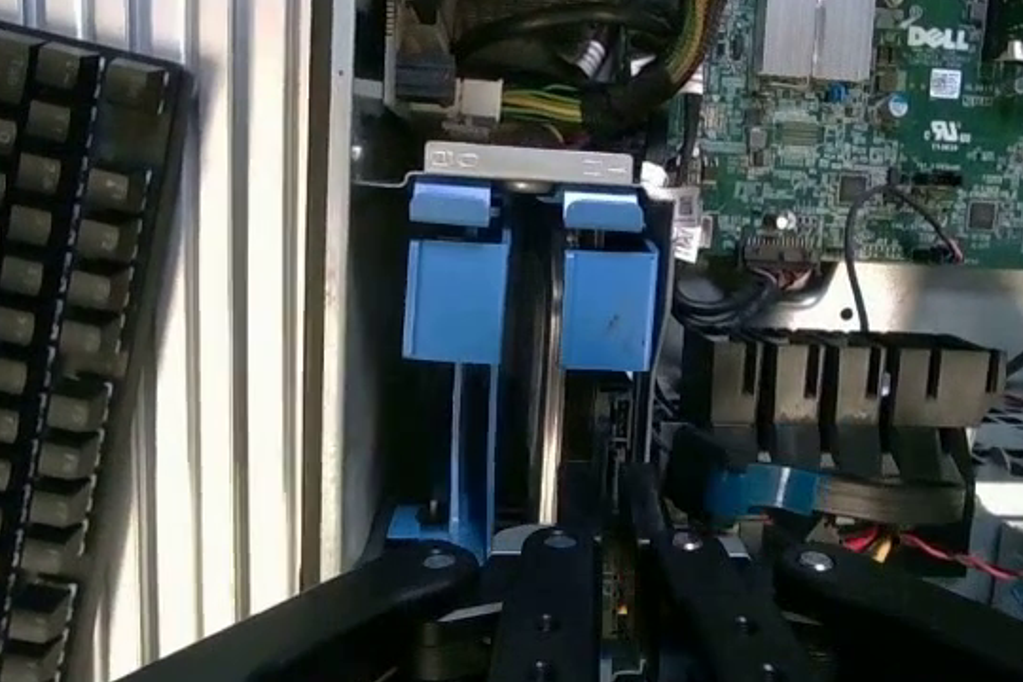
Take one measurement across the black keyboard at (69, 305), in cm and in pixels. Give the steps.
True size ≈ 23.1 cm
Opposite edges: (69, 40), (69, 622)
Size in the image = 622 - 40 = 582 px
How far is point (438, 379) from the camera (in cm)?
19.8
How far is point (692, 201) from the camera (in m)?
0.237
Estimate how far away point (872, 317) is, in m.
0.326
